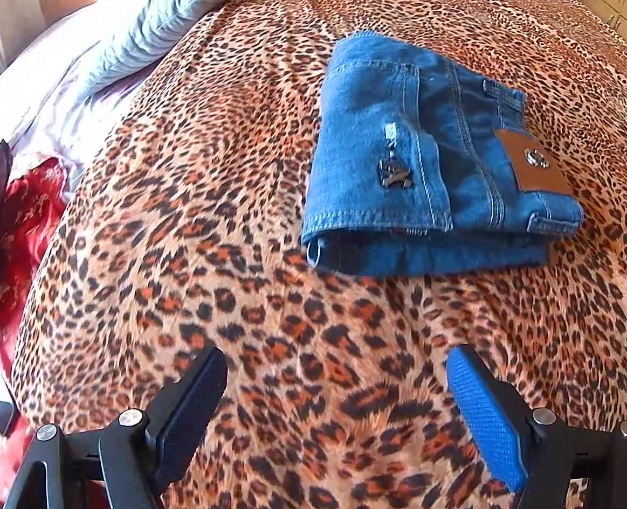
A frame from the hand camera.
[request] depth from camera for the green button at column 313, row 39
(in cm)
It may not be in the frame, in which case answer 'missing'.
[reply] missing
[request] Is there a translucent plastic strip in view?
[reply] no
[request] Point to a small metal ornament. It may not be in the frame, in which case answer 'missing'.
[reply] column 394, row 173
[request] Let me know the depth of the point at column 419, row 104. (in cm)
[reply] 24.1 cm
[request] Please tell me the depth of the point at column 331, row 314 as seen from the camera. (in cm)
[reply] 22.7 cm
